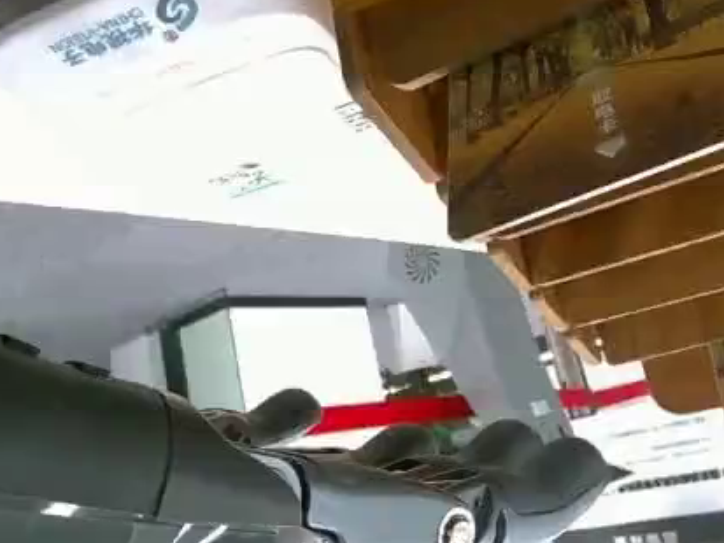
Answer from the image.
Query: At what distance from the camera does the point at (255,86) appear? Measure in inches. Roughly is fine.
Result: 8
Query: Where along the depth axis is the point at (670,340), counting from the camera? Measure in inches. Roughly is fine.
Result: 9
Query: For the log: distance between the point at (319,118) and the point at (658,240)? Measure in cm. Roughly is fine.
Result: 11
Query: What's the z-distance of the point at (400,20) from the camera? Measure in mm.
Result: 144
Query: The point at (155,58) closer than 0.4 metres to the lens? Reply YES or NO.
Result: YES
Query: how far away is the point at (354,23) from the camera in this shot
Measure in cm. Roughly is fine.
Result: 14
